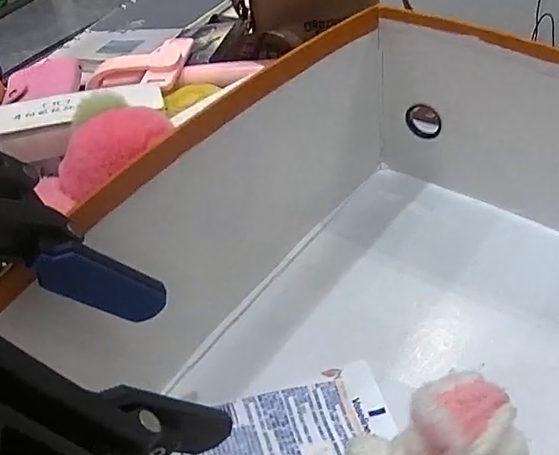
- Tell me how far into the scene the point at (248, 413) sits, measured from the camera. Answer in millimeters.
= 242
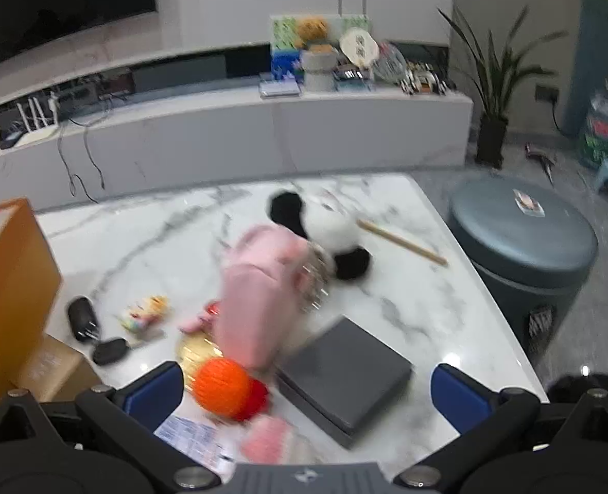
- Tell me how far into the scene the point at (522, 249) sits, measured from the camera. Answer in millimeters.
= 432
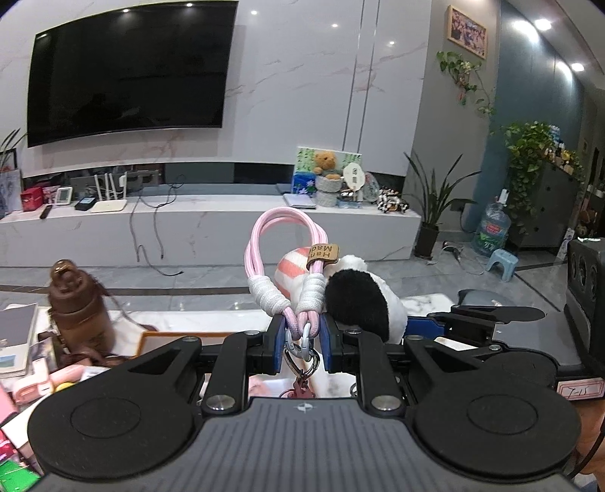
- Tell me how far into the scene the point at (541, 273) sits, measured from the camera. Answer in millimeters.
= 1907
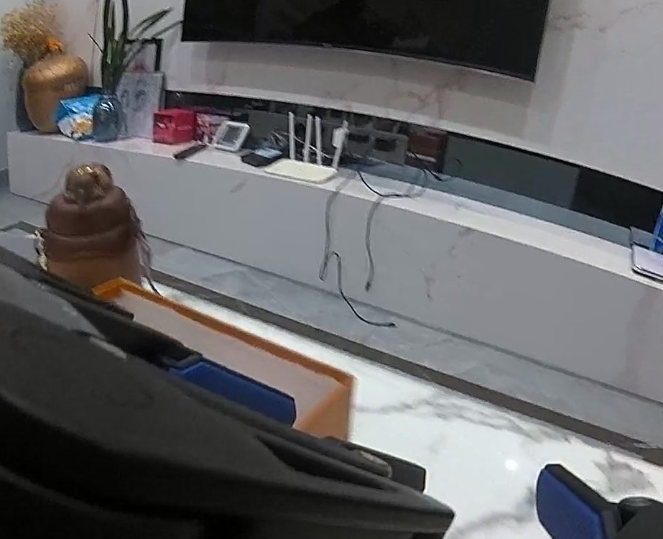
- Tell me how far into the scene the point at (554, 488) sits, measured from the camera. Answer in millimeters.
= 110
